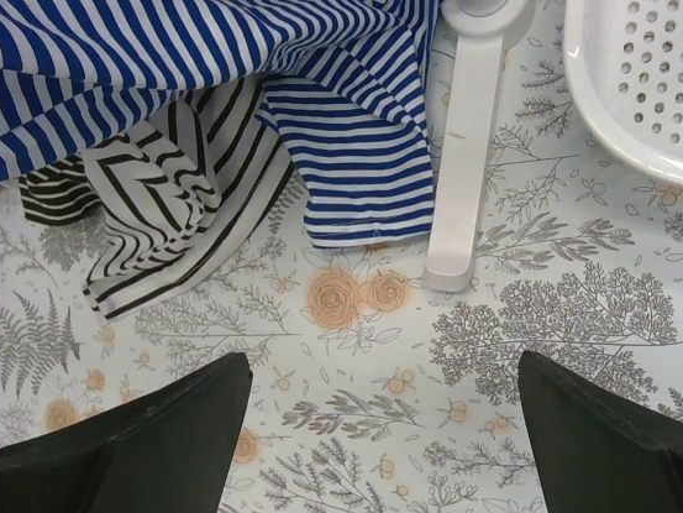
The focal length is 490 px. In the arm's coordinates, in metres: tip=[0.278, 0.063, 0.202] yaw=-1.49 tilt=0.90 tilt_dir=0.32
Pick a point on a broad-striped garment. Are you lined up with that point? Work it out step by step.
Broad-striped garment: at (88, 73)
Spot straight below the gripper: (465, 328)
Offset right in the picture ≈ -0.105 m
Offset up in the picture ≈ 0.099 m
Picture right, in the arm's axes = (cos(yaw), sin(yaw)) = (cos(-1.49), sin(-1.49)) = (0.081, -0.997)
Picture up, in the arm's axes = (-sin(yaw), cos(yaw)) = (0.997, 0.081)
Move = offset right × picture right + offset up × picture up = -0.105 × (0.081, -0.997) + 0.099 × (0.997, 0.081) = (0.090, 0.113) m
Goal = tip + move = (0.278, 0.063) + (0.090, 0.113) = (0.368, 0.176) m
Length of the move = √(0.090² + 0.113²) = 0.144 m
Lined up (within 0.02 m)? 0.144 ≥ 0.02, so no
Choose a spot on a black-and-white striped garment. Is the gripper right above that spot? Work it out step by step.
Black-and-white striped garment: at (184, 184)
Spot straight below the gripper: (465, 328)
Offset right in the picture ≈ -0.179 m
Offset up in the picture ≈ 0.096 m
Picture right, in the arm's axes = (cos(yaw), sin(yaw)) = (cos(-1.49), sin(-1.49)) = (0.081, -0.997)
Picture up, in the arm's axes = (-sin(yaw), cos(yaw)) = (0.997, 0.081)
Move = offset right × picture right + offset up × picture up = -0.179 × (0.081, -0.997) + 0.096 × (0.997, 0.081) = (0.081, 0.186) m
Goal = tip + move = (0.278, 0.063) + (0.081, 0.186) = (0.359, 0.249) m
Length of the move = √(0.081² + 0.186²) = 0.203 m
Lined up (within 0.02 m)? 0.203 ≥ 0.02, so no
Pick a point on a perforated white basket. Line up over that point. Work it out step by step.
Perforated white basket: at (676, 79)
Spot straight below the gripper: (465, 328)
Offset right in the picture ≈ 0.127 m
Offset up in the picture ≈ 0.152 m
Picture right, in the arm's axes = (cos(yaw), sin(yaw)) = (cos(-1.49), sin(-1.49)) = (0.081, -0.997)
Picture up, in the arm's axes = (-sin(yaw), cos(yaw)) = (0.997, 0.081)
Move = offset right × picture right + offset up × picture up = 0.127 × (0.081, -0.997) + 0.152 × (0.997, 0.081) = (0.162, -0.114) m
Goal = tip + move = (0.278, 0.063) + (0.162, -0.114) = (0.440, -0.051) m
Length of the move = √(0.162² + (-0.114)²) = 0.198 m
Lined up already (within 0.02 m)? 0.198 ≥ 0.02, so no
